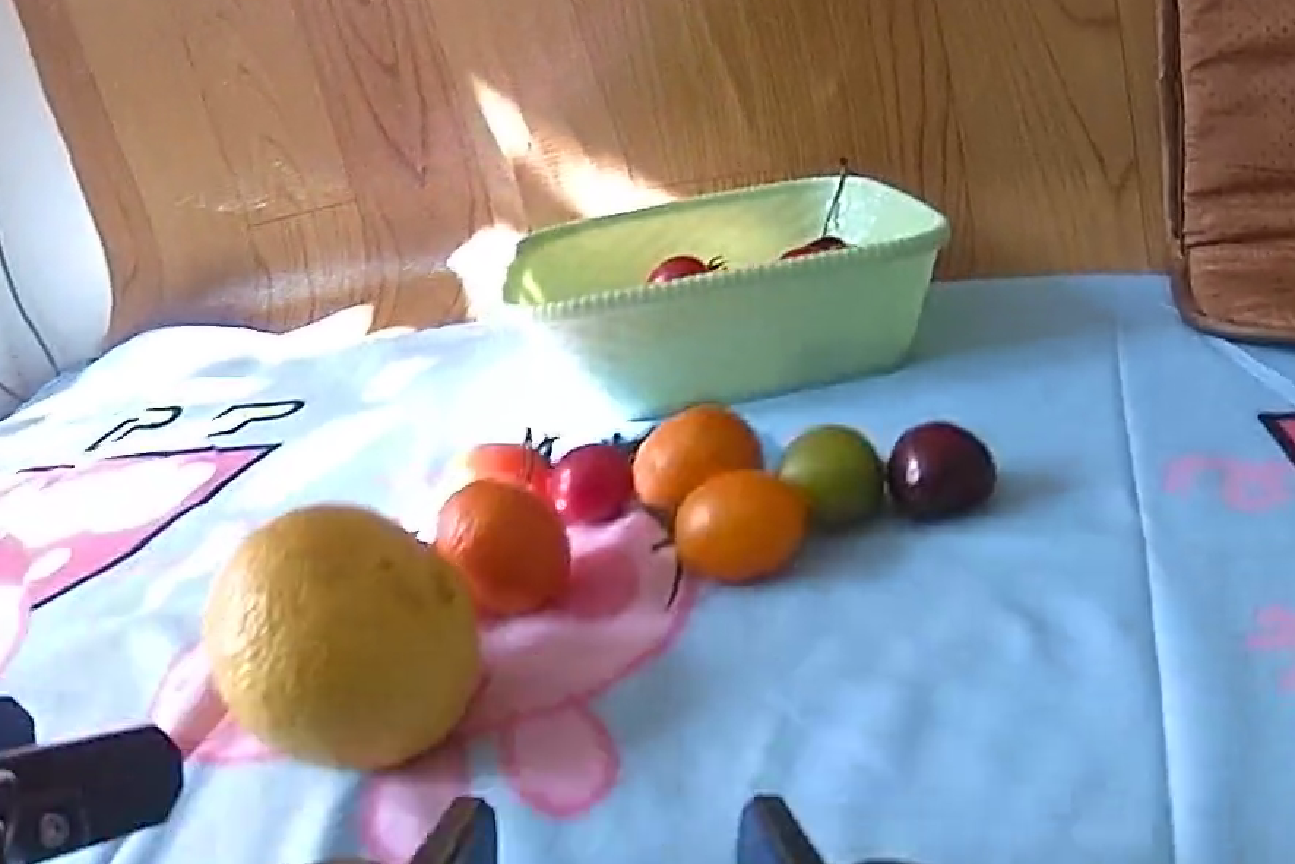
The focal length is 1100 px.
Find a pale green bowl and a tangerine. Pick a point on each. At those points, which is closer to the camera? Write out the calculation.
Pale green bowl: pixel (754, 329), depth ≈ 38.3 cm
Tangerine: pixel (503, 541), depth ≈ 29.1 cm
Compare the depths: 29.1 < 38.3
Closer to the camera: tangerine
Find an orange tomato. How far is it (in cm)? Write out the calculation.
Location: (738, 521)
Edges: (676, 527), (806, 527)
Apparent size = 806 - 676 = 130 px
Physical size ≈ 3.4 cm
Distance = focal length × physical size / apparent size = 1100 × 3.4 / 130 = 28.8 cm
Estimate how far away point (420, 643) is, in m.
0.24
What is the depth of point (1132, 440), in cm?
31.2
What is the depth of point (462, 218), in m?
0.62
